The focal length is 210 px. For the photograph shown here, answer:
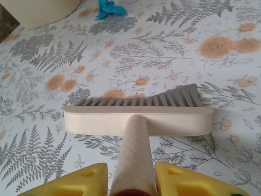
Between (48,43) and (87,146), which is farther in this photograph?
(48,43)

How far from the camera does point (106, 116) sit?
197mm

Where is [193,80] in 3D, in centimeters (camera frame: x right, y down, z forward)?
(8.6, -2.4, 28.4)

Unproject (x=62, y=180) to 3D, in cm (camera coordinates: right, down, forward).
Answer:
(-2.4, 2.9, 7.3)

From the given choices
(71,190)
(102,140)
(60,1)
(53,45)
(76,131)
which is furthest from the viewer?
(60,1)

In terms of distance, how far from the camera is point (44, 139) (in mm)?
319

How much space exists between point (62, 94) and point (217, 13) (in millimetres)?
302

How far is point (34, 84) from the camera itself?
1.375 feet

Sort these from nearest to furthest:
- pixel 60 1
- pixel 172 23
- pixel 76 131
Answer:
pixel 76 131, pixel 172 23, pixel 60 1

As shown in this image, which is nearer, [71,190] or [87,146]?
[71,190]

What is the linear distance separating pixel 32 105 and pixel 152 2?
0.327 metres

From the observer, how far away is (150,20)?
0.408 metres

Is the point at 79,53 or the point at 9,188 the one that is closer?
the point at 9,188

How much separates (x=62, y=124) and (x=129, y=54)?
163 millimetres

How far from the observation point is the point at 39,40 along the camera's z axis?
1.761 feet

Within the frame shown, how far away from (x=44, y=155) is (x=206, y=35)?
1.004 ft

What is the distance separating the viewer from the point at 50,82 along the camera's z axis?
1.325 ft

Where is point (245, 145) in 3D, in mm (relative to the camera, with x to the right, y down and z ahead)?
(117, 49, 212)

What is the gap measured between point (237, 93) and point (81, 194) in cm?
23.4

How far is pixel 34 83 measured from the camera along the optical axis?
42.2 cm

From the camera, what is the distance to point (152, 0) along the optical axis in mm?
450

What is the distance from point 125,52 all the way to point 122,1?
195 mm

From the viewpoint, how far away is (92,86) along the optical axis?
0.352 meters
